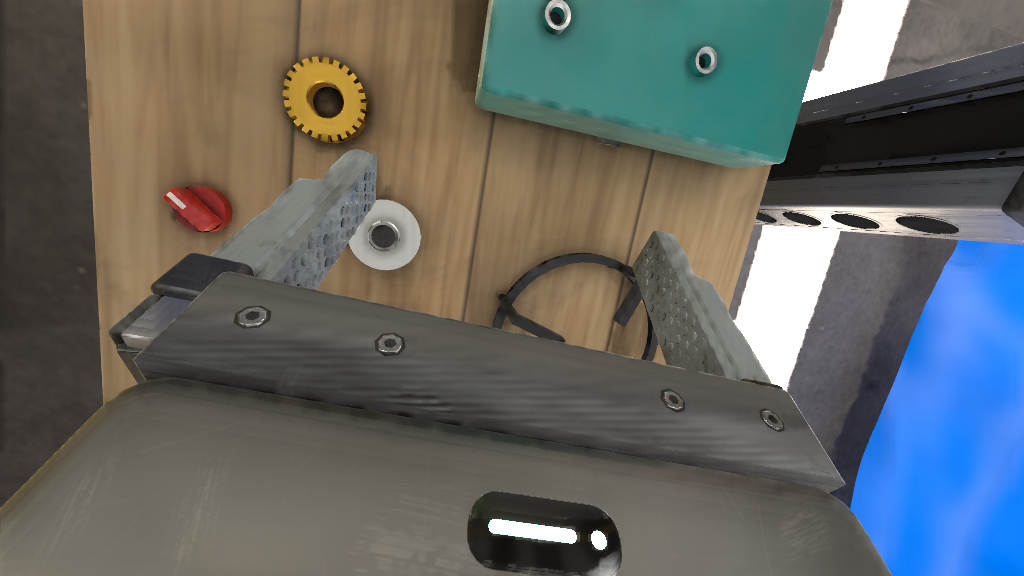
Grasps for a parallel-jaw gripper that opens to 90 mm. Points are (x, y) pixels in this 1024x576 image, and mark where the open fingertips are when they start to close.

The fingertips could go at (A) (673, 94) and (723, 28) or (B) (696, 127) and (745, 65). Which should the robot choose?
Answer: A

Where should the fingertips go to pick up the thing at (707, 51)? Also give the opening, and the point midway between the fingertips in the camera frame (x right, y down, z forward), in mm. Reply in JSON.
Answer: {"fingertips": [[692, 36], [707, 91]], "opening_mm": 40, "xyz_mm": [143, -170, 280]}

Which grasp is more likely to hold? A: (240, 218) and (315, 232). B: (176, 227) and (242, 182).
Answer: B

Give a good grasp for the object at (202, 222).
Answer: [[179, 171], [238, 237]]

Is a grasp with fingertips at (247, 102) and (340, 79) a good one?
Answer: No

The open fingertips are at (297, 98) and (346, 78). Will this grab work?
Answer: No

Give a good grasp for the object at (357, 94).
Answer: [[297, 141], [362, 64]]

